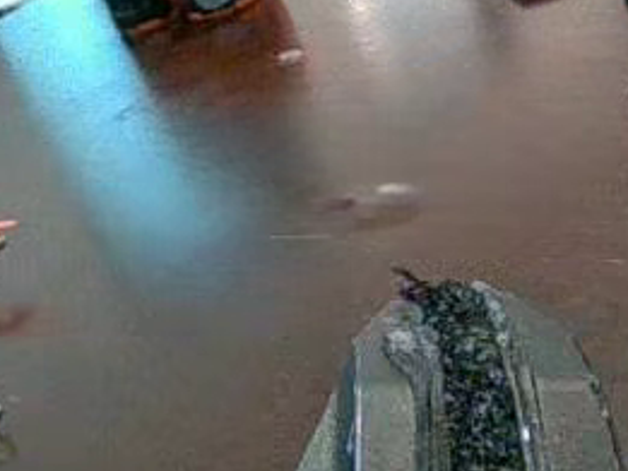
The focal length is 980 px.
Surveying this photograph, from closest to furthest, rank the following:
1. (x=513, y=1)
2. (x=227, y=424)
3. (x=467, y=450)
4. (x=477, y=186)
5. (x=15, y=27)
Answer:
(x=467, y=450) → (x=227, y=424) → (x=477, y=186) → (x=513, y=1) → (x=15, y=27)

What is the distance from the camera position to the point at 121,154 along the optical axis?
0.553m

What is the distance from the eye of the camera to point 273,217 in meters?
0.414

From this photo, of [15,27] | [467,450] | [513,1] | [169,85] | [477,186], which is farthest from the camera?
[15,27]

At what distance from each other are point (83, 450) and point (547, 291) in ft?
0.514

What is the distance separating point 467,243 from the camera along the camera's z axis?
33.9 cm

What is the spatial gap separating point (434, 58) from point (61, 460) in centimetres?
28.9

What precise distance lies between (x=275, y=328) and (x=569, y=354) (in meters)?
0.253

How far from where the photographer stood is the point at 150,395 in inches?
13.03

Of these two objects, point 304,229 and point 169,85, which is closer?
point 304,229

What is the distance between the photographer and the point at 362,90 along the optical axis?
504 millimetres

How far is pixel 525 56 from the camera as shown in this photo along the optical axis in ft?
1.525

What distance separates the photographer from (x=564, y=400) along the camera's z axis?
84mm

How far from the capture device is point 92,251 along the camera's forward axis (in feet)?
1.482

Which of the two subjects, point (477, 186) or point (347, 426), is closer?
point (347, 426)

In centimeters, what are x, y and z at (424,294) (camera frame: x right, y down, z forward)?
(1.2, 0.6, 10.1)

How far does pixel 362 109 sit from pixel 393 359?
15.80 inches

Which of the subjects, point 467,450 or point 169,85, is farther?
point 169,85

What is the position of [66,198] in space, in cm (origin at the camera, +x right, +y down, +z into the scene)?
(-13.1, -2.0, 52.3)

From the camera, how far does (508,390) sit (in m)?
0.085

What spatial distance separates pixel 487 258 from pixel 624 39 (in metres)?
0.171

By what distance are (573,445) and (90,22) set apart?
0.861m

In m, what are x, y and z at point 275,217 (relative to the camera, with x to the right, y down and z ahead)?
(-0.016, -0.007, 0.413)
